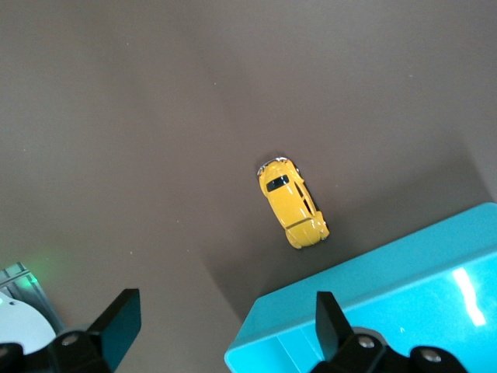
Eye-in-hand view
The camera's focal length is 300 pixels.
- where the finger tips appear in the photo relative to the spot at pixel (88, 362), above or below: above
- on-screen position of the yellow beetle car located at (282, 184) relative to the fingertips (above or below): above
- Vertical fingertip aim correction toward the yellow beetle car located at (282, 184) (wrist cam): up
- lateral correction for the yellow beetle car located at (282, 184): right
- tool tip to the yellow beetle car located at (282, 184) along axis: 169 mm
